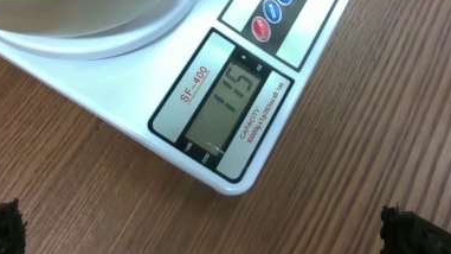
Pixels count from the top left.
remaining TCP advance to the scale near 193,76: 0.120 meters
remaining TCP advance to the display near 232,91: 0.118 meters
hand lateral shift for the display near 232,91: 0.012 meters right
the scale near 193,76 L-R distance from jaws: 0.010 meters left
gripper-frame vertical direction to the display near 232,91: down
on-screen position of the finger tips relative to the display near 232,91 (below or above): below
